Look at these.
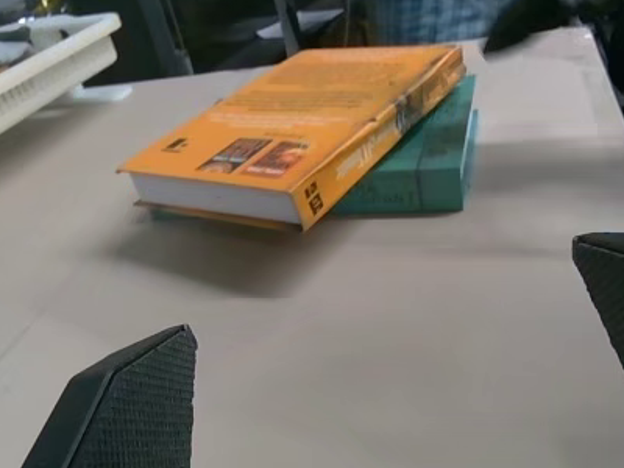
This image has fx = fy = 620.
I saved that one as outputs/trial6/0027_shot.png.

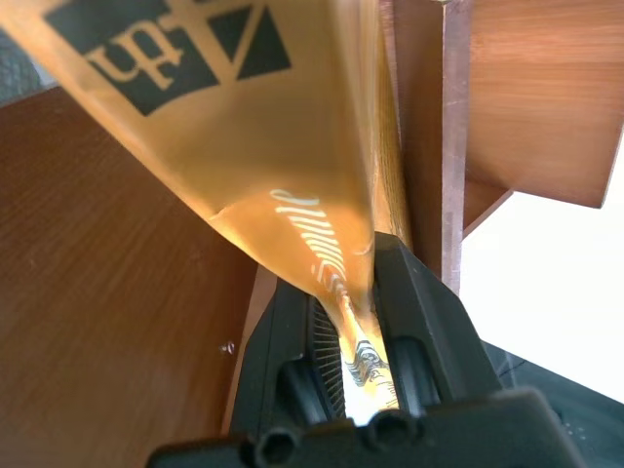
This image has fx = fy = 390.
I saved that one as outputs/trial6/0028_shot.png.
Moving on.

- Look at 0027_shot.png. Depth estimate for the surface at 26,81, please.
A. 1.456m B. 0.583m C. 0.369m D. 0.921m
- B
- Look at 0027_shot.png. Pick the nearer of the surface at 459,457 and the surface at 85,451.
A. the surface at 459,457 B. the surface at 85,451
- B
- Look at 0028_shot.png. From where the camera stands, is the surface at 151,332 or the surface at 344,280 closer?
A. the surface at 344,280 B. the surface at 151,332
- A
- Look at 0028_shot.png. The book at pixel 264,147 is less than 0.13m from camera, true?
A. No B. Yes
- B
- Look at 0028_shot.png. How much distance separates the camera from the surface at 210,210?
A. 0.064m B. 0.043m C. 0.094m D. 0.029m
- A
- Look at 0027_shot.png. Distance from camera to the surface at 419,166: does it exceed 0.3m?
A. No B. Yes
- B
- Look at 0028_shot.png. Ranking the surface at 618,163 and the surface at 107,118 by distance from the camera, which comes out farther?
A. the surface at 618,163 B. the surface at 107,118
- A
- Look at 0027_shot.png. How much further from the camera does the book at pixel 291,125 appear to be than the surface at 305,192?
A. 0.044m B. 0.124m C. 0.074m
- C
